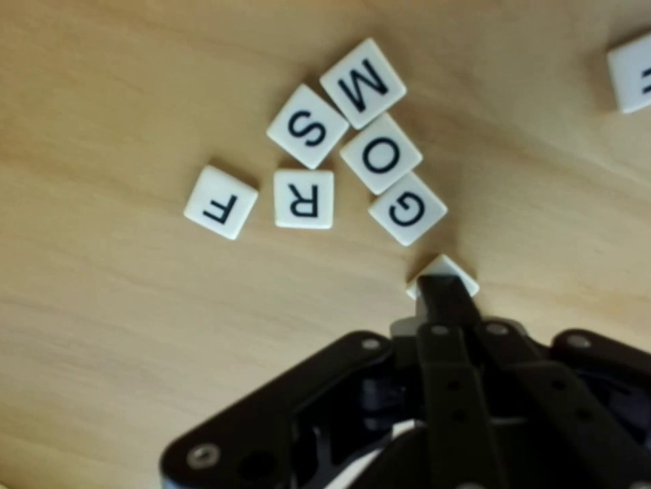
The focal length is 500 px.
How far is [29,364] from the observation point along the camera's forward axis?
7.84 inches

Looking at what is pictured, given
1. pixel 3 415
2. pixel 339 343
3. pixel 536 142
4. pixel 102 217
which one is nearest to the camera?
pixel 339 343

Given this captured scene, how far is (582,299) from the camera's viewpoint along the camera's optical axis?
16.9 cm

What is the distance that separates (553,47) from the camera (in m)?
0.136

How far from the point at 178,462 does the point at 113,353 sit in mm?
123

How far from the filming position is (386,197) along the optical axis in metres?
0.156

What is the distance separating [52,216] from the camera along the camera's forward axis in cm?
17.1

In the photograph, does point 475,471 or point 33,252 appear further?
point 33,252

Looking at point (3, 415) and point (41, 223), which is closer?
point (41, 223)

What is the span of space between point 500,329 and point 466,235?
0.145ft

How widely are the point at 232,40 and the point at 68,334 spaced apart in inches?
4.91

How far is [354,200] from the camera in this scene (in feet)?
0.525

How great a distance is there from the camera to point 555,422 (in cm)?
8.5

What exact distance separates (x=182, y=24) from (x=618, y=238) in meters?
0.149

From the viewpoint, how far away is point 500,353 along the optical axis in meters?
0.115

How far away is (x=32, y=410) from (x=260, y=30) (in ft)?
0.580

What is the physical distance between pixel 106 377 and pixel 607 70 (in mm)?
203

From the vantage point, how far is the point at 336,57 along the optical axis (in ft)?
0.467

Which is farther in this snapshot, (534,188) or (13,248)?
(13,248)

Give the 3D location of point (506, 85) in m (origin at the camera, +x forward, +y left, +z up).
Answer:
(0.142, -0.052, 0.046)

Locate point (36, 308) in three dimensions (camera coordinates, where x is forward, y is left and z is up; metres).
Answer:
(0.187, 0.105, -0.023)

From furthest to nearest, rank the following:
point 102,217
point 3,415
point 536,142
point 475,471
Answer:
point 3,415
point 102,217
point 536,142
point 475,471

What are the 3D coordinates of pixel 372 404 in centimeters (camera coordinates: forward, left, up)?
(12.2, -1.2, -3.9)
